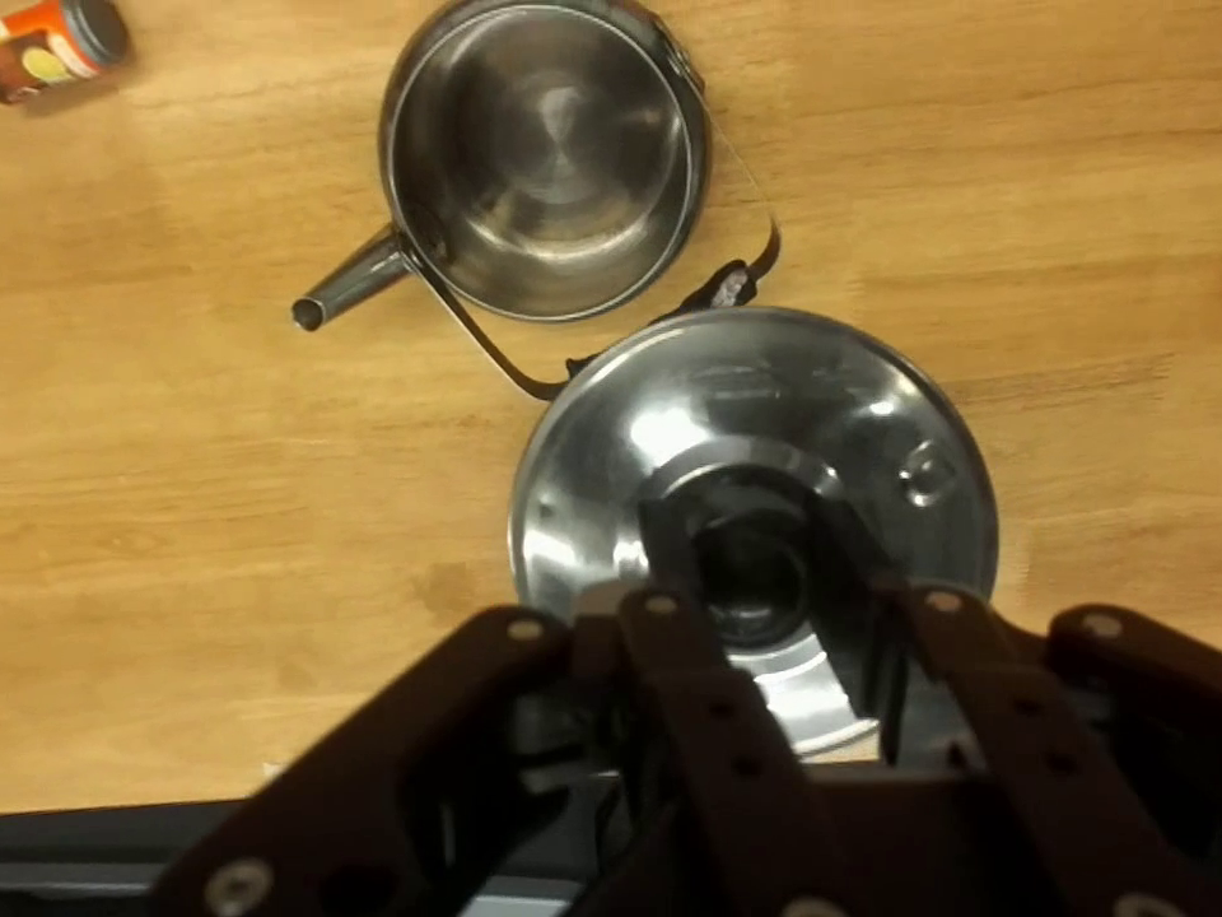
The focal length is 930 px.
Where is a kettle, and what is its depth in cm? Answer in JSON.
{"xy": [546, 154], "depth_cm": 36.7}
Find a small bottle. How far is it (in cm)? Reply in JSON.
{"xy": [36, 52], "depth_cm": 33.6}
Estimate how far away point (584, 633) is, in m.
0.13
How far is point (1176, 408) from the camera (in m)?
0.41
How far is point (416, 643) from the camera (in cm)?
49.3
